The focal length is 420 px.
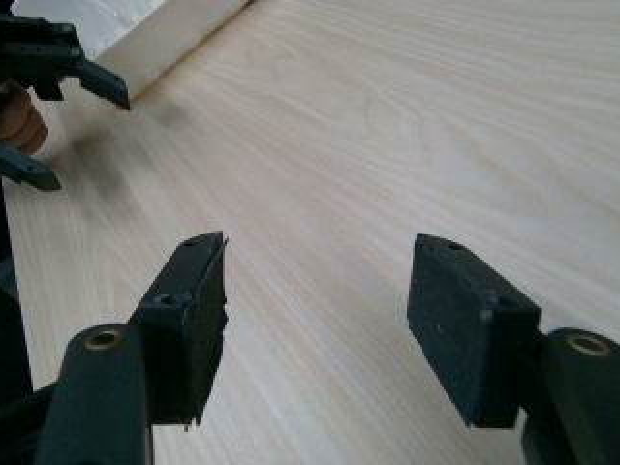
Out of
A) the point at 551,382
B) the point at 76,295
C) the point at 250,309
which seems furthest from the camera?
the point at 76,295

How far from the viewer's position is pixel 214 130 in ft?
0.971

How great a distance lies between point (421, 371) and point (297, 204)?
10.6 centimetres

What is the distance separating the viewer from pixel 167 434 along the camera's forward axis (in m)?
0.178

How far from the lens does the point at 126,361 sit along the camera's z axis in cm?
6.0

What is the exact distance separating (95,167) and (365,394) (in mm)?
290

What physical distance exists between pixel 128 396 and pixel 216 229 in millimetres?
189

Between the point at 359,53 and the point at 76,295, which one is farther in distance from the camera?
the point at 359,53

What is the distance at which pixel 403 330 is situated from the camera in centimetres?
16.6

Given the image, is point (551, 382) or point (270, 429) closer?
point (551, 382)

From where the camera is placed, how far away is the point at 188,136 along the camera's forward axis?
0.305 meters

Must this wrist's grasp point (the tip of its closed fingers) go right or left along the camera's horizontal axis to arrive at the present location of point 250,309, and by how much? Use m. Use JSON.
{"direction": "left", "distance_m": 0.028}

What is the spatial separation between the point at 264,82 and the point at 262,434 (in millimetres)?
236

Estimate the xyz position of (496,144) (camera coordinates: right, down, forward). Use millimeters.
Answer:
(84, -40, 197)

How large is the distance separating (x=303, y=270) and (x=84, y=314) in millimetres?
142

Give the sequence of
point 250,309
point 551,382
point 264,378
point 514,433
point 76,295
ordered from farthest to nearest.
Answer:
point 76,295 > point 250,309 > point 264,378 > point 514,433 > point 551,382

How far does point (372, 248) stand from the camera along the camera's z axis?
0.191 metres

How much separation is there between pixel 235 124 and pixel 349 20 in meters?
0.113

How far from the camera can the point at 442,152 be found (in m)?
0.207

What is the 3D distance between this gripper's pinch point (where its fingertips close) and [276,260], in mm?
98

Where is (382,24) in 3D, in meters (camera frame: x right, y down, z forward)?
(0.048, -0.140, 0.285)

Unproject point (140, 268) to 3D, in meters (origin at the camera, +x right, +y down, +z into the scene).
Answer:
(-0.102, 0.021, 0.246)

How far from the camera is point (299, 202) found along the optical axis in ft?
0.738

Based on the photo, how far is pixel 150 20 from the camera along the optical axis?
1.104 ft

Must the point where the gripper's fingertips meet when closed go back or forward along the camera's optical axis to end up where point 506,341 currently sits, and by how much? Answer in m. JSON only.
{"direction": "back", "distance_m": 0.040}

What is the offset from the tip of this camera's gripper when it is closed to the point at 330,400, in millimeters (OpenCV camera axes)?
(8, 57, 48)
